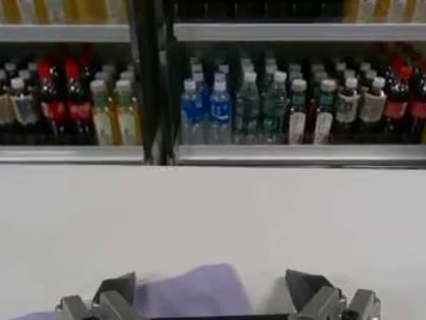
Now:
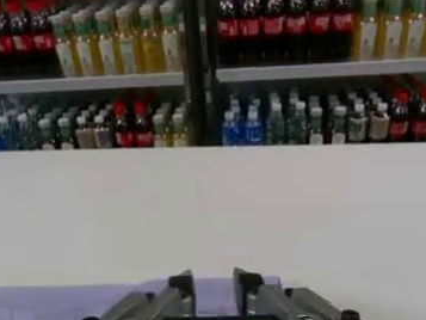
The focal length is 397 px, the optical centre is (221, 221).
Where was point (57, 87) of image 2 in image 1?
out of view
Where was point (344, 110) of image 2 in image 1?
[333, 84]
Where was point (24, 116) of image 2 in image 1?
out of view
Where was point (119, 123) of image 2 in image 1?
[46, 90]
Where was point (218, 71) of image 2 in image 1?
[177, 25]
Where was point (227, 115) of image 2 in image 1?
[187, 84]
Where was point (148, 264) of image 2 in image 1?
out of view
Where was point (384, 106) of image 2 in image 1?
[381, 82]
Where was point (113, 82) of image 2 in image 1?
[37, 34]
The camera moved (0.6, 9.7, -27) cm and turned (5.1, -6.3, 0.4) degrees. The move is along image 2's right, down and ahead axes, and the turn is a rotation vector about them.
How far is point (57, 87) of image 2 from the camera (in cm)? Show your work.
Match in image 1: out of view, so can't triangulate
Estimated depth ≈ 136.1 cm
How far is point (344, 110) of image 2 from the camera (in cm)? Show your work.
Match in image 1: (333, 84)
Lens distortion: small
Without the rotation = (333, 84) rotated by (-5.1, 6.3, -0.4) degrees = (377, 117)
Shift in x = 377 - 344 = 33 px
Pixels from centre = 377 - 221 = 156 px
Depth = (focal length · move right - pixels from centre · move ahead) / shift = (397 · 0.6 - 156 · (-27)) / 33 = (238.2 - (-4212)) / 33 = 4450.2 / 33 = 134.9 cm
